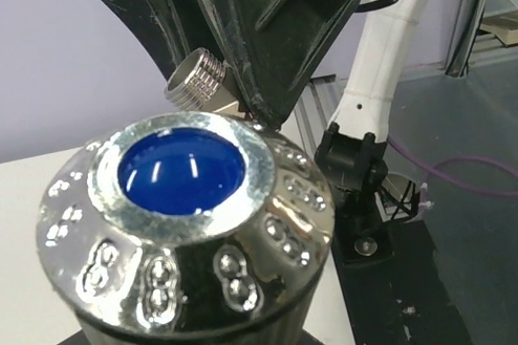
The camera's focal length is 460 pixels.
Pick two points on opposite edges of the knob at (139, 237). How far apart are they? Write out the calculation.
Real span: about 4.0 cm
Edge pixels: (42, 202), (309, 299)
Apparent span = sqrt((309 - 42)^2 + (299 - 202)^2) = 284 px
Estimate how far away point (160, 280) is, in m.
0.06
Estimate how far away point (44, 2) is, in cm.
70.8
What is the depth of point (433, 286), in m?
0.58
